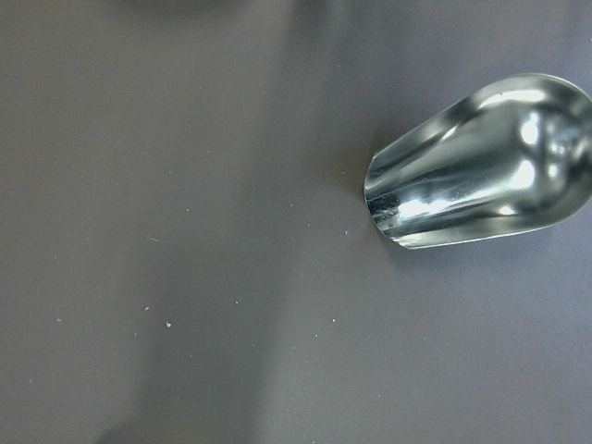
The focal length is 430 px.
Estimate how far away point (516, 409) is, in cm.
29.7
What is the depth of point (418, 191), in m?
0.288
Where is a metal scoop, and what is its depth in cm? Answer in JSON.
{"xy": [480, 163], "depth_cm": 27.9}
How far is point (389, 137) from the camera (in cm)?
30.5
